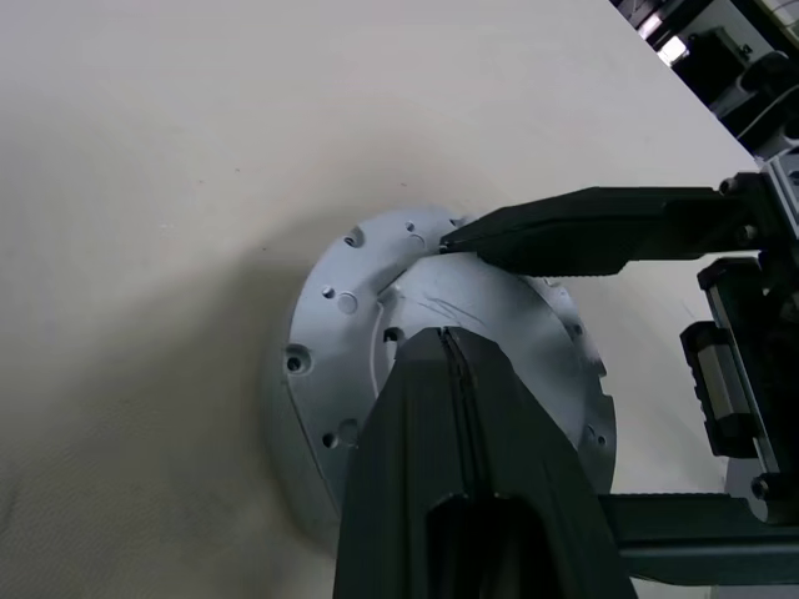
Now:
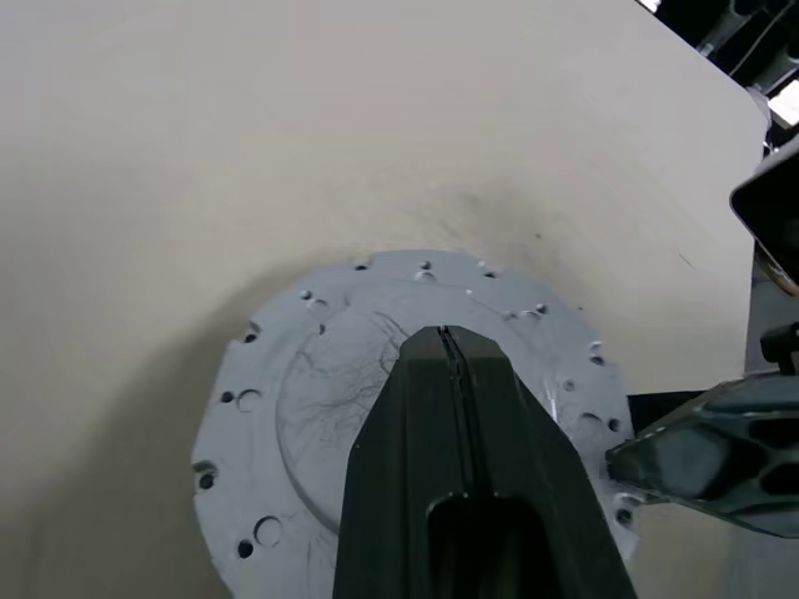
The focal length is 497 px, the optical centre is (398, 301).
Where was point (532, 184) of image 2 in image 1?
hidden
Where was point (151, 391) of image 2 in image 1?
[177, 344]
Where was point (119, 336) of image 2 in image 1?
[152, 285]
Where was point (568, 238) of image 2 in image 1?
hidden
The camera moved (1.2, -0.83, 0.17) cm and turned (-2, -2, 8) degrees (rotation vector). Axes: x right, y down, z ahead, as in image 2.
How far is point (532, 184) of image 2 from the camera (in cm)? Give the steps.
Match in image 1: hidden, so can't triangulate
Depth by eye ≈ 20.8 cm
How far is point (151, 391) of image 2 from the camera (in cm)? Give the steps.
Match in image 1: (177, 344)
Lens distortion: small
Corrected for the turn = (177, 344) rotated by (2, 2, -8) degrees = (205, 355)
Parallax in x = 205 - 151 = 54 px
Pixels from centre = 205 - 398 = -193 px
Depth = (focal length × move right - pixels from centre × move ahead) / parallax = (497 × 1.2 - (-193) × 0.17) / 54 = (596.4 - (-32.81)) / 54 = 629.21 / 54 = 11.7 cm
